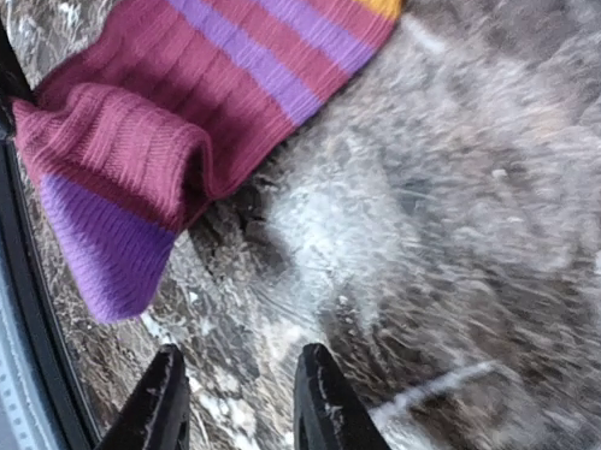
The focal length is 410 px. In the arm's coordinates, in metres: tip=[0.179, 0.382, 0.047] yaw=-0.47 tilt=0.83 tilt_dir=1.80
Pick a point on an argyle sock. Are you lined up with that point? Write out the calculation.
Argyle sock: pixel (245, 29)
Spot straight below the gripper: (328, 328)
Gap right in the picture ≈ -0.020 m
Gap up in the picture ≈ 0.088 m
Picture right, in the arm's axes = (cos(yaw), sin(yaw)) = (cos(-0.47), sin(-0.47)) = (0.892, -0.453)
Picture up, in the arm's axes = (-sin(yaw), cos(yaw)) = (0.453, 0.892)
Move = gap right × picture right + gap up × picture up = -0.020 × (0.892, -0.453) + 0.088 × (0.453, 0.892) = (0.022, 0.088) m
Target = tip + move = (0.179, 0.382) + (0.022, 0.088) = (0.201, 0.470) m
Length of the move = √(0.022² + 0.088²) = 0.091 m
Lined up (within 0.02 m)? 0.091 ≥ 0.02, so no
